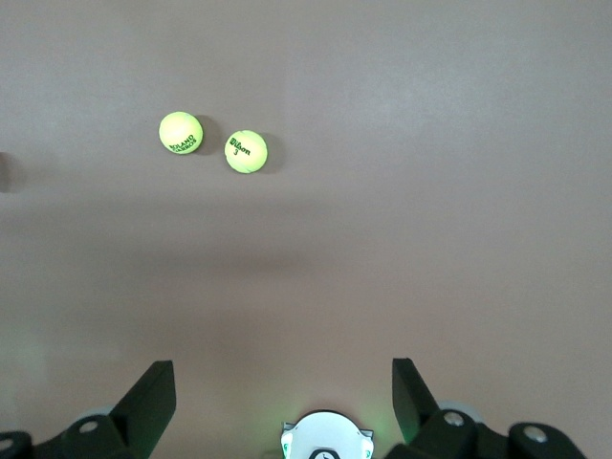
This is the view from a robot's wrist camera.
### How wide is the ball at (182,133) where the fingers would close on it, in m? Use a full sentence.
To fit around the ball at (182,133), the fingers should spread 0.068m.

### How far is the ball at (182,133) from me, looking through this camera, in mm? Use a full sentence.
The ball at (182,133) has a depth from the camera of 587mm.

